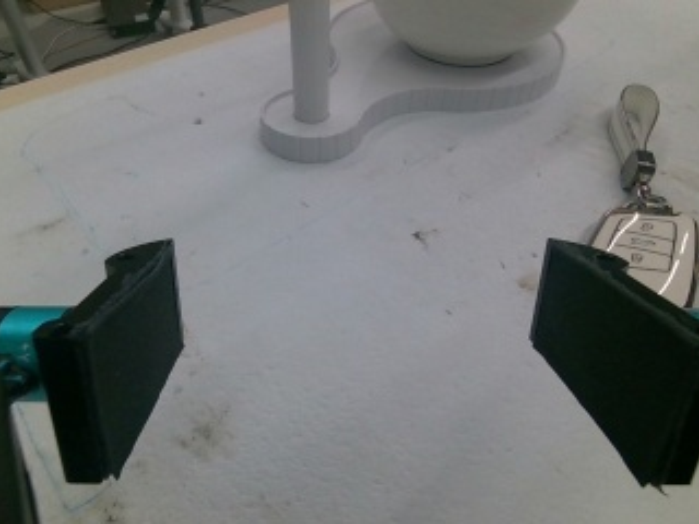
What distance separates point (579,68) from the camera?
[A] 35 cm
[B] 70 cm
A
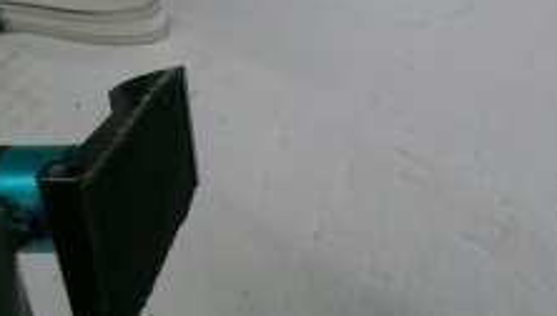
What distance separates point (28,267) from the camera?
[A] 11 cm
[B] 6 cm
[C] 17 cm
C
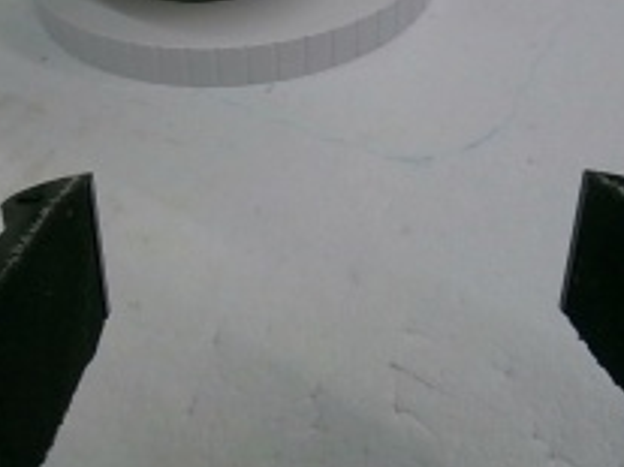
What distance separates point (212,332) from the camera?
[A] 5 cm
[B] 16 cm
[C] 9 cm
B
